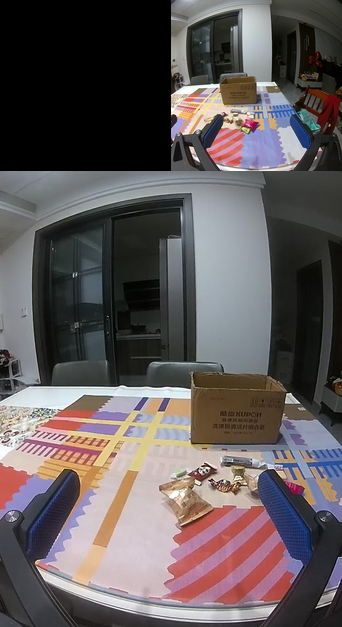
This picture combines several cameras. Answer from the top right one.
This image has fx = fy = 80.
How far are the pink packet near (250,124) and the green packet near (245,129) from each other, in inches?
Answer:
1.4 inches
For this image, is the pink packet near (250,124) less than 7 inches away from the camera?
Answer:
no
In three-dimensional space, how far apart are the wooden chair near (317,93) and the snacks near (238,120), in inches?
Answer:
25.4 inches
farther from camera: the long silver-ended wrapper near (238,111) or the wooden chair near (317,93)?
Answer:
the wooden chair
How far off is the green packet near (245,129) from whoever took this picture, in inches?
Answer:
12.4 inches
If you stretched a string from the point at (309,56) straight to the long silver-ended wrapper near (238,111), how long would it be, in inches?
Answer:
107.7 inches
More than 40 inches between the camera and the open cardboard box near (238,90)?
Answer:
no
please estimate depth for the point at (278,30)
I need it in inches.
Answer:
124.7 inches
